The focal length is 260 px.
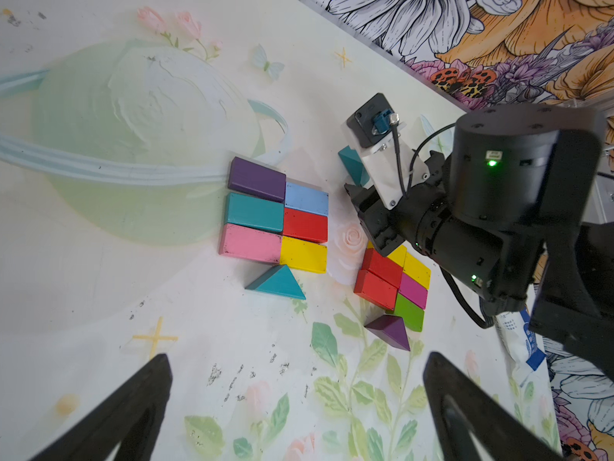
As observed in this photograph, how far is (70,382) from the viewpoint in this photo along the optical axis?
18.2 cm

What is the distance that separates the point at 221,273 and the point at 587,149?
26.7cm

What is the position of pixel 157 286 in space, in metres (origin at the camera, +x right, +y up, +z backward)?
(-0.129, -0.045, -0.220)

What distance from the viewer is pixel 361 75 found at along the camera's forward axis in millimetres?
420

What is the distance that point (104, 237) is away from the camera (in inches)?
8.10

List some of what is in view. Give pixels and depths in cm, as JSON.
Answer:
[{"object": "light blue brick", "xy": [306, 199], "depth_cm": 30.2}]

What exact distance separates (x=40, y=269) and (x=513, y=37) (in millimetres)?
738

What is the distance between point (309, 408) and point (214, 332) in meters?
0.129

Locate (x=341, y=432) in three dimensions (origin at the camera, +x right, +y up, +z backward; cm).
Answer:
(3.7, -20.8, -29.2)

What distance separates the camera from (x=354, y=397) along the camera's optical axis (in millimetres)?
310

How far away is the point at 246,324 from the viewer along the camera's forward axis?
255mm

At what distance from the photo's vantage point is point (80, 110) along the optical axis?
21.0 cm

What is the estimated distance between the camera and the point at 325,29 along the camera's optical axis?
1.299ft

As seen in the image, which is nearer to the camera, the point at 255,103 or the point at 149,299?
the point at 149,299

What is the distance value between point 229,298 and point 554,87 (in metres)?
0.806

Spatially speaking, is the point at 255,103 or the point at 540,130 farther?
the point at 255,103

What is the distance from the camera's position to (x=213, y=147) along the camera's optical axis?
26.7cm
